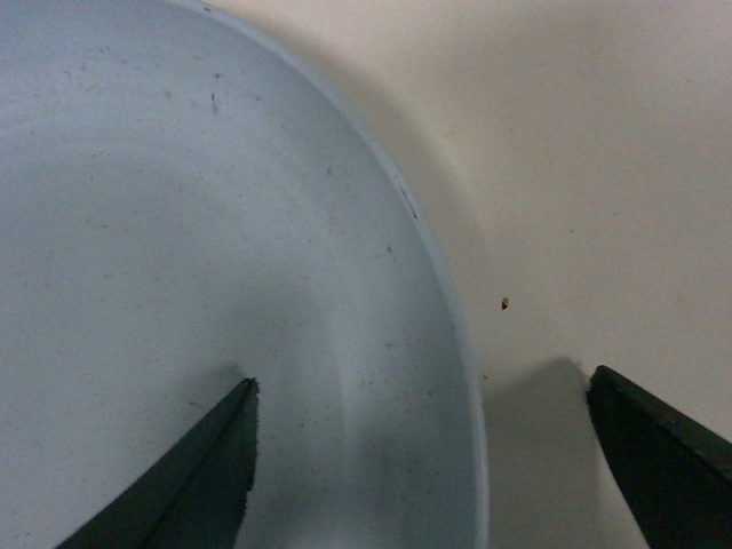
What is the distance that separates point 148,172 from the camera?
123mm

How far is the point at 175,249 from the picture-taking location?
11.8 centimetres

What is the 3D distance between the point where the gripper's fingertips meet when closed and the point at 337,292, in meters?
0.026

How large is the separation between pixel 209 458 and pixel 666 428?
78 mm

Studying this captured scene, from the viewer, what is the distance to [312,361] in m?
0.109

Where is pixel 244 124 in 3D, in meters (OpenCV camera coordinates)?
(-0.031, -0.039, 0.115)

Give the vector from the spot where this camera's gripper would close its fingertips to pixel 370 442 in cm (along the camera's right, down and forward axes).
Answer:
(-0.7, 1.4, 0.1)

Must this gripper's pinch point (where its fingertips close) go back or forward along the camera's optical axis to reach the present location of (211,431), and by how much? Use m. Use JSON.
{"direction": "back", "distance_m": 0.018}

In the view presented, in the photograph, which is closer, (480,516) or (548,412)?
(480,516)

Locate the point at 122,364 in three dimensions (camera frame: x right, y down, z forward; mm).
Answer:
(-62, 21, 115)

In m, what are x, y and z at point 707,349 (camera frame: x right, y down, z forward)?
(0.078, 0.016, 0.103)

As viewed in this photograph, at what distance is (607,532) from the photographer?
98 millimetres

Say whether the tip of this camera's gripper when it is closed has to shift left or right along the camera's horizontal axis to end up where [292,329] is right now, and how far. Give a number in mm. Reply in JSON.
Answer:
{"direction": "left", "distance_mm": 26}

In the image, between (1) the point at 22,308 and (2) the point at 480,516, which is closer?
(2) the point at 480,516

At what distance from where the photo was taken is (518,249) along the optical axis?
0.113m

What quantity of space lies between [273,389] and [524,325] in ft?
0.204

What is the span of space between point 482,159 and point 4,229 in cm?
13.5

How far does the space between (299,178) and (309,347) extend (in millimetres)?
41

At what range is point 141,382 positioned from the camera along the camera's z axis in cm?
11.4

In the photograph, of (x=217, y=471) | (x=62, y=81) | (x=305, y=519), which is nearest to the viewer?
(x=217, y=471)

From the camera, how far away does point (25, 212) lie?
128mm

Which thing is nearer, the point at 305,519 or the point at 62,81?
the point at 305,519

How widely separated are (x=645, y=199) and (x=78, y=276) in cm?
14.7

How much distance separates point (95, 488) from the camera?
0.111m

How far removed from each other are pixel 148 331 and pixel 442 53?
0.108 metres

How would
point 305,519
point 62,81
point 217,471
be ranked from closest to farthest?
point 217,471
point 305,519
point 62,81

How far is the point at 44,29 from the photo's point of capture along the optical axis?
0.119 m
